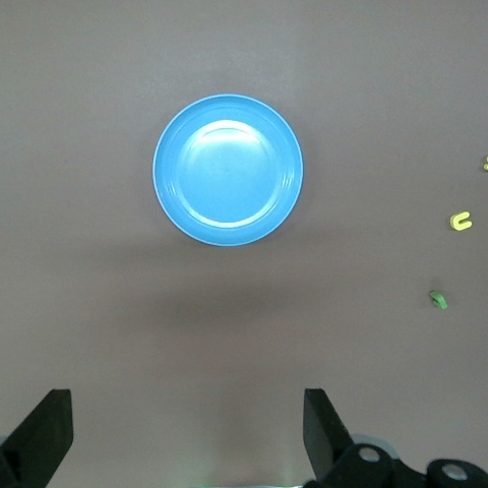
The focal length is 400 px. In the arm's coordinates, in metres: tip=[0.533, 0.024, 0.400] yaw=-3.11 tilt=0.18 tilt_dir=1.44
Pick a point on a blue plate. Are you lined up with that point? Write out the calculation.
Blue plate: at (227, 157)
Where the gripper would land: (213, 218)
Gap right in the image ≈ 0.020 m
Gap up in the image ≈ 0.083 m
Image right, in the arm's axes = (cos(yaw), sin(yaw)) = (cos(-3.11), sin(-3.11)) = (-1.000, -0.032)
Image up, in the arm's axes = (-sin(yaw), cos(yaw)) = (0.032, -1.000)
Move = gap right × image right + gap up × image up = 0.020 × (-1.000, -0.032) + 0.083 × (0.032, -1.000) = (-0.017, -0.084) m
New position = tip + move = (0.533, 0.024) + (-0.017, -0.084) = (0.516, -0.060) m
Length of the move = √((-0.017)² + (-0.084)²) = 0.086 m
Lined up (within 0.02 m)? 0.086 ≥ 0.02, so no
